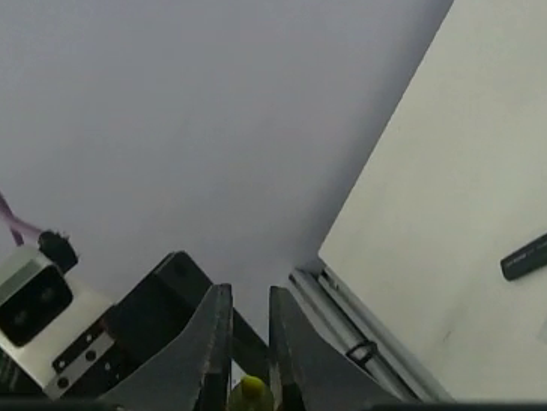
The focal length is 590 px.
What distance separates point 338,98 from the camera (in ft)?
2.67

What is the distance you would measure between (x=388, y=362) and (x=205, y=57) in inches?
16.71

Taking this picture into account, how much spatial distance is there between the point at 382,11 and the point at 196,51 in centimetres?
25.7

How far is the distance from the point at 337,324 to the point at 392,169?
0.698 feet

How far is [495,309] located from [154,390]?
0.54 m

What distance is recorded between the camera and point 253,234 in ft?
2.78

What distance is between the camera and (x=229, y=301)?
13.0cm

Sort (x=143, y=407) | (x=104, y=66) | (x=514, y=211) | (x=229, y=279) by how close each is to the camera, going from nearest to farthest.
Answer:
1. (x=143, y=407)
2. (x=514, y=211)
3. (x=104, y=66)
4. (x=229, y=279)

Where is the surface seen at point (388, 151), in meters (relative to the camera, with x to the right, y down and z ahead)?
(0.153, -0.072, 0.792)

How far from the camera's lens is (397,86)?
83.8 centimetres

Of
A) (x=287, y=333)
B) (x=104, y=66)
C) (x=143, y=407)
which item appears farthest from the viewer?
(x=104, y=66)

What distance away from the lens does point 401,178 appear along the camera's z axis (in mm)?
747

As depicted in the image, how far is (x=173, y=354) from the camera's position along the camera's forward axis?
0.314 ft

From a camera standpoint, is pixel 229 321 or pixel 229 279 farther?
pixel 229 279

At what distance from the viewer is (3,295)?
0.960 ft

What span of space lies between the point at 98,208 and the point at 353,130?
368mm

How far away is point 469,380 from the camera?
55.7cm

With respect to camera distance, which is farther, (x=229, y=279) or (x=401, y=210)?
(x=229, y=279)

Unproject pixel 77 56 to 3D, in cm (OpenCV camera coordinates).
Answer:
(-23.1, -17.5, 68.7)

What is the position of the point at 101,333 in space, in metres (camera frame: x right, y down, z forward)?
(-0.097, 0.072, 0.326)

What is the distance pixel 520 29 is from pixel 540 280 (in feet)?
0.97

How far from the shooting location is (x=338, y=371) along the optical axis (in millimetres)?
88

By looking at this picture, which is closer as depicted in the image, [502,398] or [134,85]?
[502,398]
